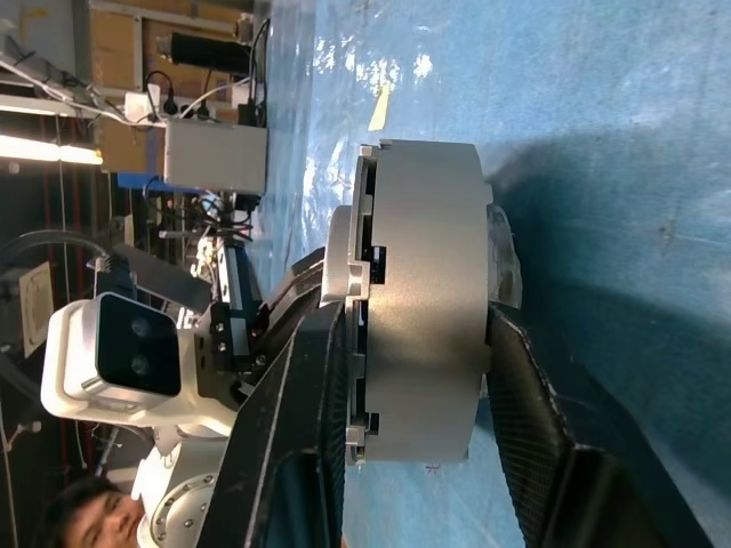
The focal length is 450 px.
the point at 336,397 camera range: 72 mm
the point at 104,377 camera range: 160 mm
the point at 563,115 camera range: 122 mm
